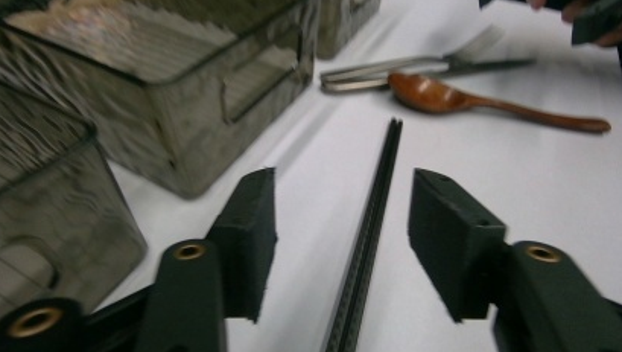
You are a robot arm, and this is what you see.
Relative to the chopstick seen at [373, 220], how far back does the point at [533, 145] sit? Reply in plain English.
The difference in camera distance, the point at [533, 145] minus the chopstick seen at [373, 220], is 6.0 centimetres.
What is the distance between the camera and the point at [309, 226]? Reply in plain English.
Along the camera's viewing axis, the point at [309, 226] is 18.6 centimetres out.
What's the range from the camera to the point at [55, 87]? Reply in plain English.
Measured from the camera, the point at [55, 87] is 17.1 centimetres away.
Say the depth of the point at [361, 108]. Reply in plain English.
The camera's distance to the point at [361, 108] comes out to 26.0 centimetres.
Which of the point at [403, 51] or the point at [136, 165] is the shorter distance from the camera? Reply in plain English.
Looking at the point at [403, 51] and the point at [136, 165], what sits nearer the lens is the point at [136, 165].
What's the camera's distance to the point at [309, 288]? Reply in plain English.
In this image, the depth of the point at [309, 288] is roughly 16.2 centimetres.
